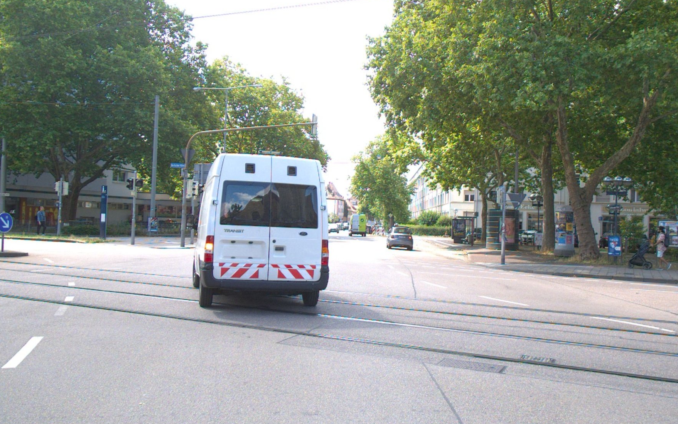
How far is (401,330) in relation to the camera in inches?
331

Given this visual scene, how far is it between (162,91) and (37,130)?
338 inches

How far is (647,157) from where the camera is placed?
37.1 m

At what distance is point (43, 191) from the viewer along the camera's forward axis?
63.6 metres

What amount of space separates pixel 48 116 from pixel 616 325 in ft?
139

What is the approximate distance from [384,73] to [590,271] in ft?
42.2

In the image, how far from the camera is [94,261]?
18545mm

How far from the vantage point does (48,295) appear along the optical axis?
1080cm

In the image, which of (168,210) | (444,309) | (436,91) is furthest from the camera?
(168,210)

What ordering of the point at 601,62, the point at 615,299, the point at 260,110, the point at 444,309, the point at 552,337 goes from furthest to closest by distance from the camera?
the point at 260,110, the point at 601,62, the point at 615,299, the point at 444,309, the point at 552,337

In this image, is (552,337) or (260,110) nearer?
(552,337)

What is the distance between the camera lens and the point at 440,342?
24.8ft

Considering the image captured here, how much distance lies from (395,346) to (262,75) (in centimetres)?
7432

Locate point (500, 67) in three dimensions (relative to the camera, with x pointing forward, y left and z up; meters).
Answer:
(25.12, -6.56, 5.57)

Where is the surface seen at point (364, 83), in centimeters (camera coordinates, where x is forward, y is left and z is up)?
(3192, -130, 630)

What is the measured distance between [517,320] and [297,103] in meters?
67.0

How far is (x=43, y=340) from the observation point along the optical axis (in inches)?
285

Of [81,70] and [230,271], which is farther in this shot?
[81,70]

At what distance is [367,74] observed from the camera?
31379 mm

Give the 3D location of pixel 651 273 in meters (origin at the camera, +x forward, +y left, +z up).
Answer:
(22.38, -11.26, -2.12)

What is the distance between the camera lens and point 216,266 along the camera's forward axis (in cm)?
889

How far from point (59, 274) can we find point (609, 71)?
2200 cm

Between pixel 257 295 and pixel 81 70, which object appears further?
pixel 81 70
